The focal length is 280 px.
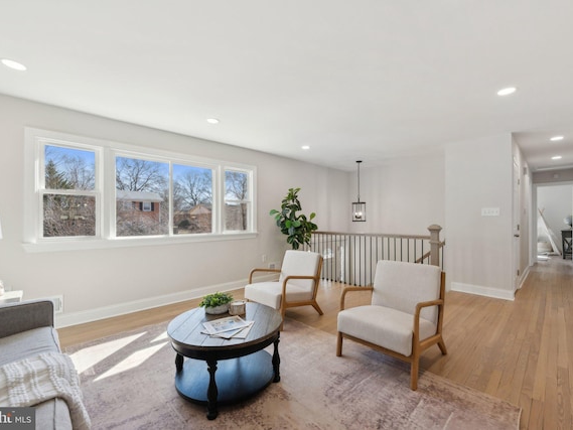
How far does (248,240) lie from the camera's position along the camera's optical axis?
5.06m

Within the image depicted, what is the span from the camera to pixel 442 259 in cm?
453

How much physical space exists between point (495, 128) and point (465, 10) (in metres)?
2.86

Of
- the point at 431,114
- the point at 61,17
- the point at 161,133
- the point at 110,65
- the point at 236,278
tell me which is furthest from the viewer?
the point at 236,278

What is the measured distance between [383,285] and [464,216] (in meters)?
2.79

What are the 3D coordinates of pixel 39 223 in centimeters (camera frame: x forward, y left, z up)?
(309, 272, -9)

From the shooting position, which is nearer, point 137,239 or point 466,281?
point 137,239

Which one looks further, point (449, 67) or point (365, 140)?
point (365, 140)

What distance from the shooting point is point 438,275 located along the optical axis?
2372 millimetres

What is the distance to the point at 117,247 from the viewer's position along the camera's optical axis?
3.59 metres

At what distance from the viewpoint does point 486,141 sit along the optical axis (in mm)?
4281

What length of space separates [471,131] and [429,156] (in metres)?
1.86

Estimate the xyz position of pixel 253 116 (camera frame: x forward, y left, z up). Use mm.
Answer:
(3428, 409, 1213)

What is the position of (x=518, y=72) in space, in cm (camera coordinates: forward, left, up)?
(237, -198, 122)

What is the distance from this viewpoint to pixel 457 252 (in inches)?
181

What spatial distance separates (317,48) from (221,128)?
2153mm

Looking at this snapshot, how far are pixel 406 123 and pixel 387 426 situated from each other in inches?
133

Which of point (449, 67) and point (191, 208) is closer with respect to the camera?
point (449, 67)

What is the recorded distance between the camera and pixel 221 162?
4.68 meters

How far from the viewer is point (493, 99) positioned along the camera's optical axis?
2.91 metres

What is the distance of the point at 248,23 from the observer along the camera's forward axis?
1.82 meters

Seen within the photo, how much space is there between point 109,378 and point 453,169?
5265 millimetres

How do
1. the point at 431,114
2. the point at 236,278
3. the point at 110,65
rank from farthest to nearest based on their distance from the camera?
the point at 236,278
the point at 431,114
the point at 110,65
